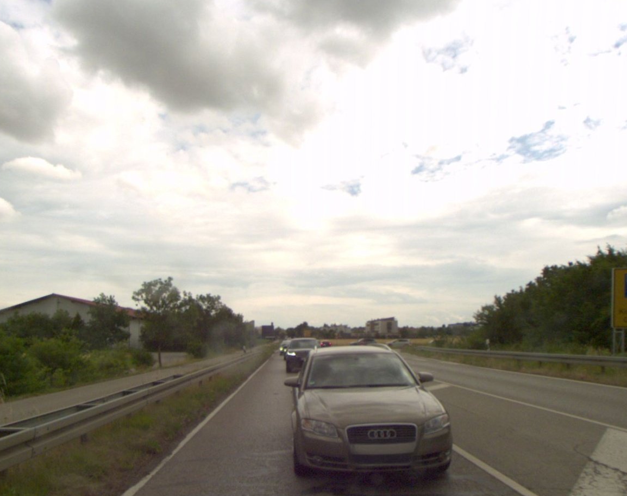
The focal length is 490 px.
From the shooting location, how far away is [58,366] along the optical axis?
19.9m

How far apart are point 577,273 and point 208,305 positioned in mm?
48339

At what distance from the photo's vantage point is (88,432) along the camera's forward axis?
19.0ft

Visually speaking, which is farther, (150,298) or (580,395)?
(150,298)

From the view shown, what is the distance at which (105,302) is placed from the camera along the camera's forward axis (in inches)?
2915

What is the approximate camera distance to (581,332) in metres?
31.3

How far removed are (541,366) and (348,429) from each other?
17017 mm

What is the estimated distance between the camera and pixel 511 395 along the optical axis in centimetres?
1306

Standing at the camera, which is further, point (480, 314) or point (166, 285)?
point (480, 314)

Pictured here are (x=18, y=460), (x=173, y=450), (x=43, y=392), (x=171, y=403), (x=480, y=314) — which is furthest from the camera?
(x=480, y=314)

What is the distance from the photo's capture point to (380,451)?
472 centimetres

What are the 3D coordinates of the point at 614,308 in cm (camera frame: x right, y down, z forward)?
(981, 211, 1691)

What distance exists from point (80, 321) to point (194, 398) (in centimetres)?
6699

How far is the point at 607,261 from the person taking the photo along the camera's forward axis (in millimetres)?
30962

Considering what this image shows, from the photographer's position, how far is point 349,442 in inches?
189

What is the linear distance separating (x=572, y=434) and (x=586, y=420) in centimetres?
156

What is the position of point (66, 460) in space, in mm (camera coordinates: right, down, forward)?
(-3155, 2666, 5689)

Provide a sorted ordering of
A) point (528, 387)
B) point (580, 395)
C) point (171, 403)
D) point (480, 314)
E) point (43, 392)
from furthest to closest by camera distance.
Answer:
point (480, 314)
point (43, 392)
point (528, 387)
point (580, 395)
point (171, 403)

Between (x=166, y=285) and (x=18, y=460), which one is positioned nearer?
(x=18, y=460)

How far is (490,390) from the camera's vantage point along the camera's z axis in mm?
14336

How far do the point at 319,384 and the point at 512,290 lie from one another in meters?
44.5

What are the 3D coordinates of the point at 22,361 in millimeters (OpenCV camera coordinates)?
(-10099, 3844, 16018)

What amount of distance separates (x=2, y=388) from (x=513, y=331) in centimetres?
3803
